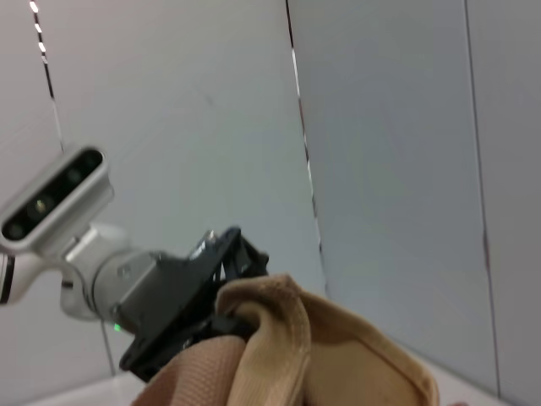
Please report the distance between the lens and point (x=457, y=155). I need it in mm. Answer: 616 mm
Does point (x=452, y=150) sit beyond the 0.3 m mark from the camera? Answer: yes
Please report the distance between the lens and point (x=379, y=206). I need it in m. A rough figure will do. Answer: 0.78 m
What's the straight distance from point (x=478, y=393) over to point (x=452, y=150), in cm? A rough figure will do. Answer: 31 cm
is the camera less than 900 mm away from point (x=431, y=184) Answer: yes
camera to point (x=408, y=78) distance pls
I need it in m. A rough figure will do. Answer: 0.66 m
